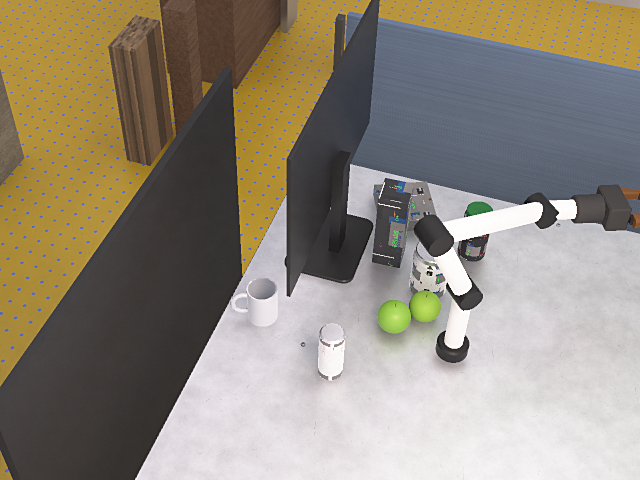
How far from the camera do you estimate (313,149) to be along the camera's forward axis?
176.8cm

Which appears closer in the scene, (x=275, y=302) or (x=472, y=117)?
(x=275, y=302)

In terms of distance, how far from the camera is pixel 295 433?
183.3cm

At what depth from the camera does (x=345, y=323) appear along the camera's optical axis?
6.670 ft

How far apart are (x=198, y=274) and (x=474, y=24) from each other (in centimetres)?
239.9

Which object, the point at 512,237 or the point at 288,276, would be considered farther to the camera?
the point at 512,237

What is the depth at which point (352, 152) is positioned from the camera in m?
2.172

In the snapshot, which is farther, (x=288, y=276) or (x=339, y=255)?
(x=339, y=255)

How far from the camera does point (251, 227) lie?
3.339m

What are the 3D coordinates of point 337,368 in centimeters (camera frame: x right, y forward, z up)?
(3.6, 189.5, -26.8)

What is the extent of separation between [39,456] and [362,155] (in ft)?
4.678

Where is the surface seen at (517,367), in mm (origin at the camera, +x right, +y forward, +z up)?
(426, 1962, -275)

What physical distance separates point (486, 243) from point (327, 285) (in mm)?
389

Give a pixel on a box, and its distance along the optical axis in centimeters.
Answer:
[392, 222], 205.3 centimeters

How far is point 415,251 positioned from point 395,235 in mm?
69

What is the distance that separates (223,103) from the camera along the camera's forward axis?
233.4 cm

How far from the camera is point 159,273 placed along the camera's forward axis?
7.219 feet

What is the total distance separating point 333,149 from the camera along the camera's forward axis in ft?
6.399

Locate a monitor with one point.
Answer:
(330, 168)
